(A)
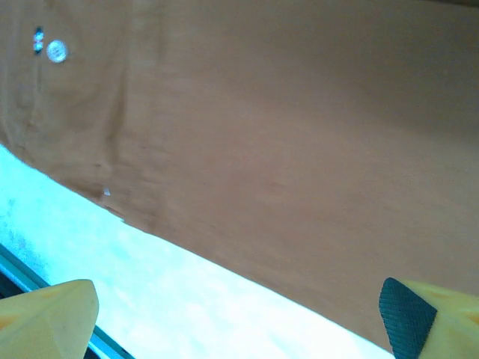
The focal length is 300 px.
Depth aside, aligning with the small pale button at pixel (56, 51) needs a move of 16 centimeters to the left and 7 centimeters up.
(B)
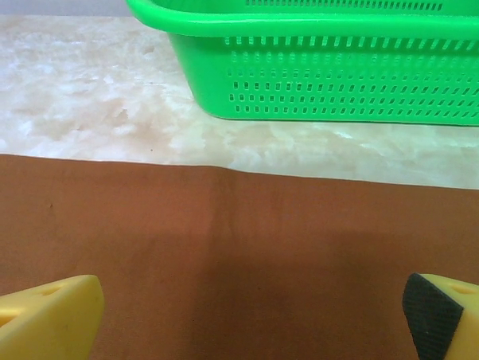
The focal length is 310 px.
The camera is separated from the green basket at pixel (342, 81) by 22 centimeters.
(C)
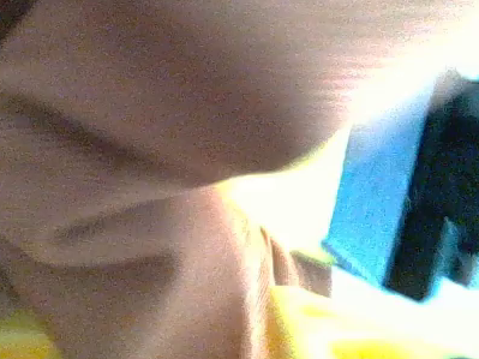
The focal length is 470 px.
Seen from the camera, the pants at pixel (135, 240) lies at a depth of 7 centimeters.
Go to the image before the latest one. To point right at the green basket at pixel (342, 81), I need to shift 6 centimeters to the right and 3 centimeters up.
